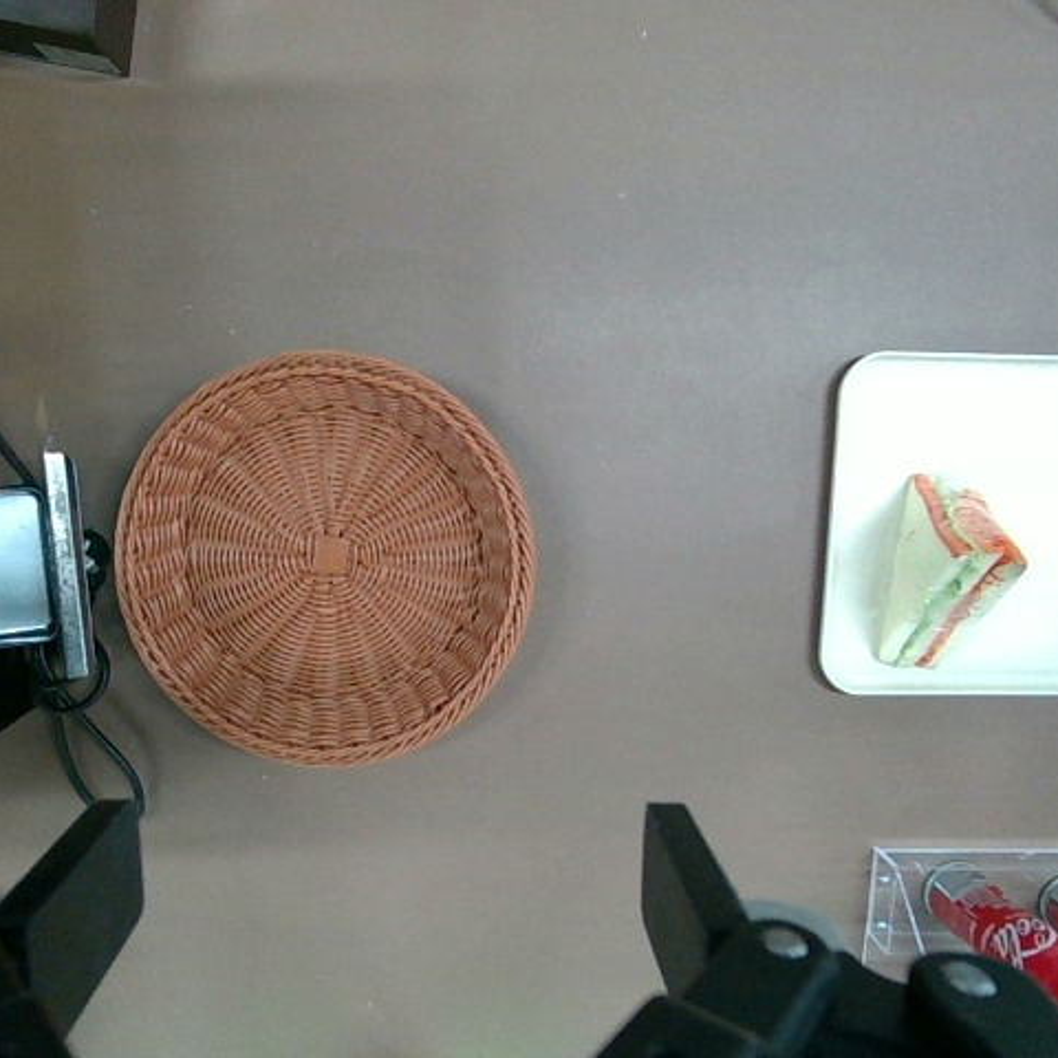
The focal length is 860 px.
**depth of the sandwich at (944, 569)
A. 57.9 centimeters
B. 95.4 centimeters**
A. 57.9 centimeters

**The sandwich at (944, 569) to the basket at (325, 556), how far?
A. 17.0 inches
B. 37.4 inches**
A. 17.0 inches

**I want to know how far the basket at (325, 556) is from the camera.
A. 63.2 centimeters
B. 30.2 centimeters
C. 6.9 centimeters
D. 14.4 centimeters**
A. 63.2 centimeters

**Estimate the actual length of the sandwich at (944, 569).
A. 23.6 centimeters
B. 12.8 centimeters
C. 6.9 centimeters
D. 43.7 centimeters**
B. 12.8 centimeters

